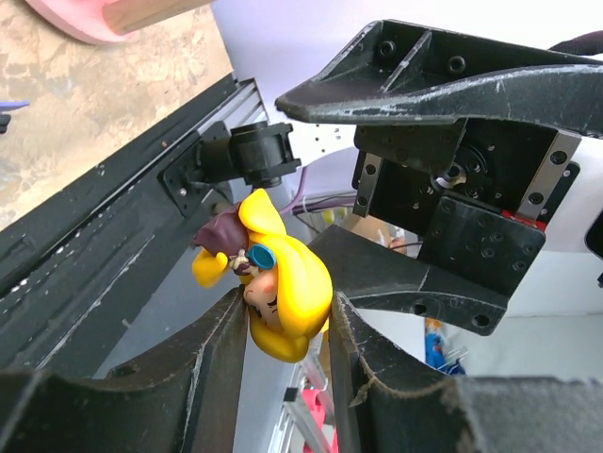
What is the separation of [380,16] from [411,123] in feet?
2.089

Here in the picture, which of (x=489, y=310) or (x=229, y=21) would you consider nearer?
(x=489, y=310)

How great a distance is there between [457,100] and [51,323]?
1.179ft

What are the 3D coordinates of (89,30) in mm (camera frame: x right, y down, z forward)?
(-218, -198, 362)

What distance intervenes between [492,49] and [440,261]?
0.103 m

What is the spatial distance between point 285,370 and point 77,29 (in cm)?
65.7

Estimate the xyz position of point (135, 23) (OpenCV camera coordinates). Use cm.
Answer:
(-18.0, -21.5, 37.9)

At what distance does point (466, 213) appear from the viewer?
18.0cm

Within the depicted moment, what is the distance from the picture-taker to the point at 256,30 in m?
0.704

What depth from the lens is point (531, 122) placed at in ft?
0.437

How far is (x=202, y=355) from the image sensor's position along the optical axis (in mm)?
80

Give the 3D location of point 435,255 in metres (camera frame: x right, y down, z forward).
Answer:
(0.069, 0.014, 0.197)

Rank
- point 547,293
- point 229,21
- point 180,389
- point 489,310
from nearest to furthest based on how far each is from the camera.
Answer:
1. point 180,389
2. point 489,310
3. point 229,21
4. point 547,293

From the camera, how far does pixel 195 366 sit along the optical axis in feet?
0.246

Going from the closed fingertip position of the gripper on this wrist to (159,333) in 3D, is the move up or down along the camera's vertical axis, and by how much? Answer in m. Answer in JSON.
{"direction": "down", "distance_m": 0.100}

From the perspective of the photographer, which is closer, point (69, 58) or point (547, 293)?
point (69, 58)

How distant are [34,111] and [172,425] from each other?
1.238 ft

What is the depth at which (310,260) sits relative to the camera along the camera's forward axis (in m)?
0.129

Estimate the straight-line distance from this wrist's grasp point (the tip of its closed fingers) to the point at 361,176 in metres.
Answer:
0.090

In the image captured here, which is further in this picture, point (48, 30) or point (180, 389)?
point (48, 30)

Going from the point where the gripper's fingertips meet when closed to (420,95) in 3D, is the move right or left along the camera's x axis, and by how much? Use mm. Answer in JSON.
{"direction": "right", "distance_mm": 46}

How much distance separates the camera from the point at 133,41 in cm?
45.8

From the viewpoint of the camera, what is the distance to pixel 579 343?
1.939 m

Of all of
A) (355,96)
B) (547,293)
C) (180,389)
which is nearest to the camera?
(180,389)

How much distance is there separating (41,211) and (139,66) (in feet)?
0.777

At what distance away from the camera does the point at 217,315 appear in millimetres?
105

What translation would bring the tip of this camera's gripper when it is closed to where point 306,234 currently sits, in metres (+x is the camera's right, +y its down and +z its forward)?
(0.006, -0.012, 0.757)
